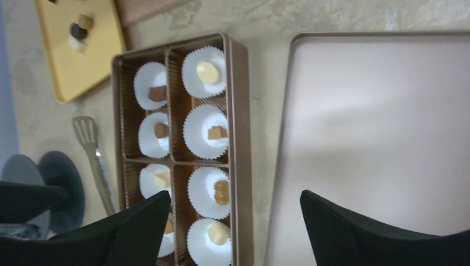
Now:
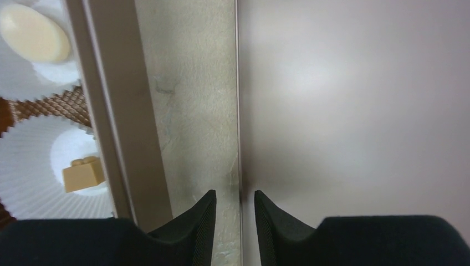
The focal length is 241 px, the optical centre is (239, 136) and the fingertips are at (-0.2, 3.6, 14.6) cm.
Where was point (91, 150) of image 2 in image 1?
[220, 122]
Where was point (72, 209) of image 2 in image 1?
[208, 147]
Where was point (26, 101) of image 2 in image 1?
[199, 98]
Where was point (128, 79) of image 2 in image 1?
[241, 91]
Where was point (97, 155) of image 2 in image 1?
[222, 125]
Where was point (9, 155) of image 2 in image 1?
[190, 120]
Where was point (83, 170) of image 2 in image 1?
[216, 130]
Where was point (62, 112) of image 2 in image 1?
[212, 104]
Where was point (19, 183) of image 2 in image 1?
[191, 133]
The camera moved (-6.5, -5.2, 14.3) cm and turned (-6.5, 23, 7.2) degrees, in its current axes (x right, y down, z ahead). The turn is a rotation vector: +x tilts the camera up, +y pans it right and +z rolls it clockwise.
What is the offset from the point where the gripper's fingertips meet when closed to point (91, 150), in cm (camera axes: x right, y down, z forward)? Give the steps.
Same point in image 1: (220, 122)
Lens distortion: small
With the camera's turn undone = (220, 122) rotated by (6.5, -23, -7.2) degrees = (109, 100)
Disparity in y = 100 - 150 = -50 px
Pixels from centre = 100 - 136 = -36 px
Depth = (focal length * move down - pixels from centre * move ahead) / disparity = (241 * (-5.2) - (-36) * 14.3) / (-50) = (-1253.2 - (-514.8)) / (-50) = -738.4 / (-50) = 14.8 cm
Right of the camera = (x - centre x) * depth / focal length = (91 - 239) * 14.8 / 241 = -9.1 cm
Down from the camera = (y - centre y) * depth / focal length = (150 - 136) * 14.8 / 241 = 0.9 cm
Offset = (right, down, depth) - fingertips = (-9.1, 0.9, 14.8) - (-0.2, 3.6, 14.6) = (-8.9, -2.7, 0.2) cm
Between the fingers? no
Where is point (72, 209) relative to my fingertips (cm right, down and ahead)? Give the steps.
Same point in image 1: (208, 147)
Lens distortion: small
With the camera's turn undone = (208, 147) rotated by (6.5, -23, -7.2) degrees = (98, 130)
Disparity in y = 130 - 209 = -79 px
Pixels from centre = 130 - 136 = -6 px
Depth = (focal length * move down - pixels from centre * move ahead) / disparity = (241 * (-5.2) - (-6) * 14.3) / (-79) = (-1253.2 - (-85.8)) / (-79) = -1167.4 / (-79) = 14.8 cm
Right of the camera = (x - centre x) * depth / focal length = (72 - 239) * 14.8 / 241 = -10.3 cm
Down from the camera = (y - centre y) * depth / focal length = (209 - 136) * 14.8 / 241 = 4.5 cm
Offset = (right, down, depth) - fingertips = (-10.3, 4.5, 14.8) - (-0.2, 3.6, 14.6) = (-10.1, 0.9, 0.2) cm
Between the fingers? no
